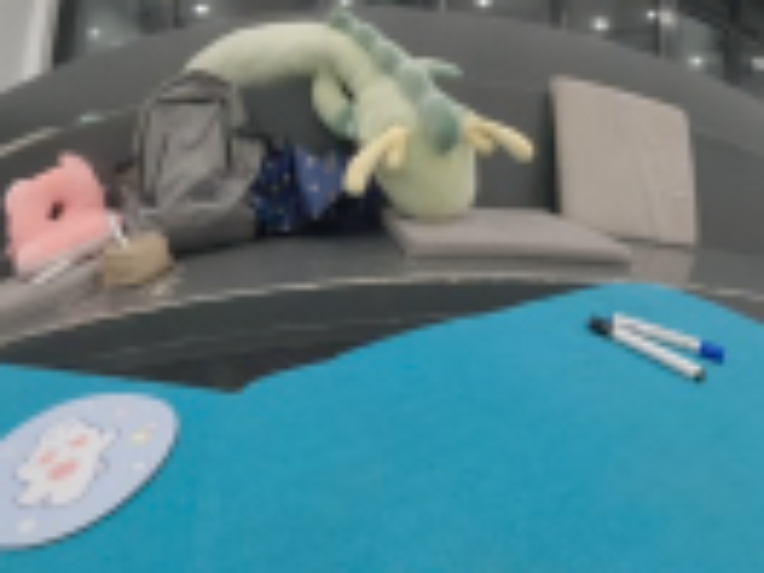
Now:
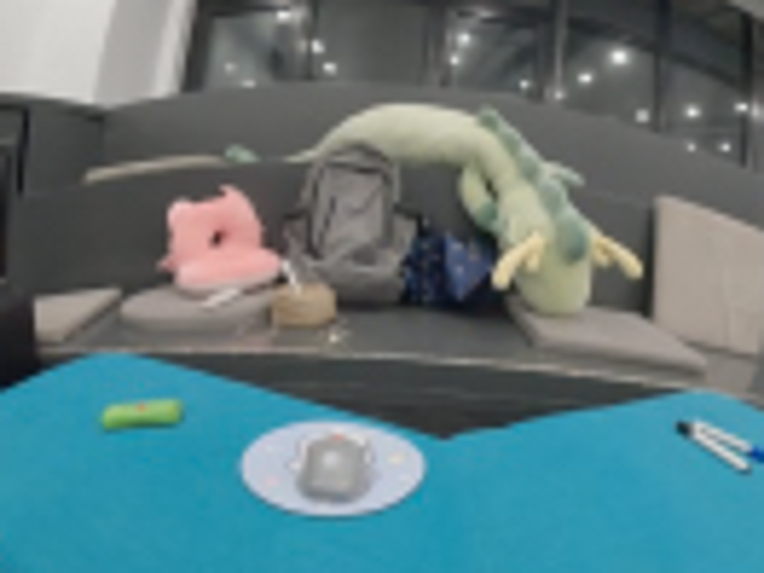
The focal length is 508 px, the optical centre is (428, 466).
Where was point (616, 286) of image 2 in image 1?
[509, 177]
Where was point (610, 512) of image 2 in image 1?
[467, 473]
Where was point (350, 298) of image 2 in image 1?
[191, 241]
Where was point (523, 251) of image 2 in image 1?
[380, 147]
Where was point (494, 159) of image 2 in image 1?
[347, 58]
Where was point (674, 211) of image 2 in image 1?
[572, 91]
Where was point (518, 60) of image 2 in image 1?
out of view
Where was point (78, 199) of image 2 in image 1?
out of view
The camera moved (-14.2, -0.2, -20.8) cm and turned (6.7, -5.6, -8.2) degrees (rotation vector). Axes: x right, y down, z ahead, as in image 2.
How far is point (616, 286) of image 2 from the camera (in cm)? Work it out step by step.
In image 1: (509, 177)
Lens distortion: too large to triangulate
Depth: about 144.4 cm
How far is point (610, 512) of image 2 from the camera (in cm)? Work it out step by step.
In image 1: (467, 473)
Lens distortion: too large to triangulate
Depth: about 51.6 cm
